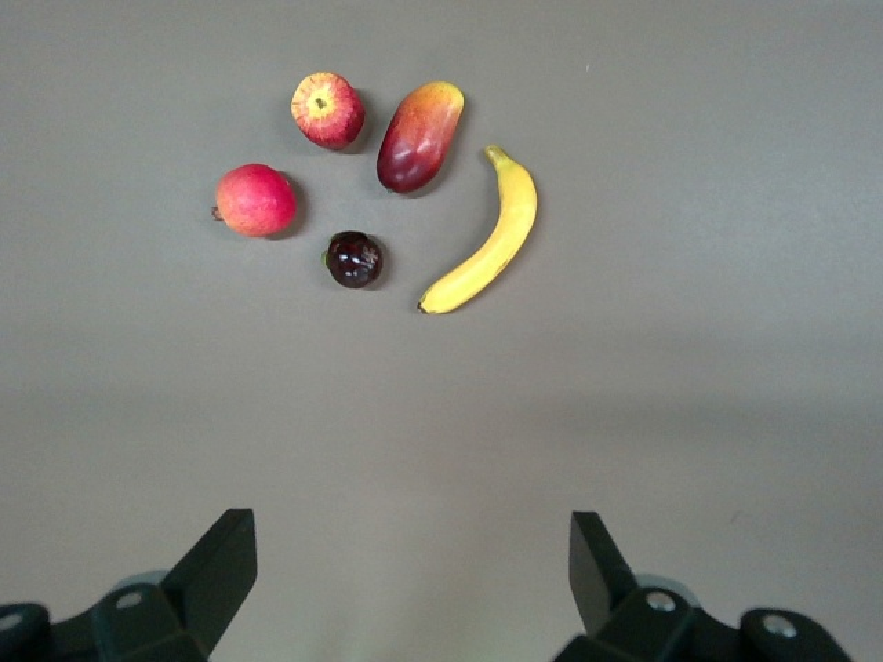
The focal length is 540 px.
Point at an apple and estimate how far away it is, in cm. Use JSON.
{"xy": [327, 111], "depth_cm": 52.4}
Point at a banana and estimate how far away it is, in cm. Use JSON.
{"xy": [508, 236], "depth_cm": 55.1}
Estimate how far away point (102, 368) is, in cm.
64.2
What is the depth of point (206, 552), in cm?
12.4
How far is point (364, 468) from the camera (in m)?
0.636
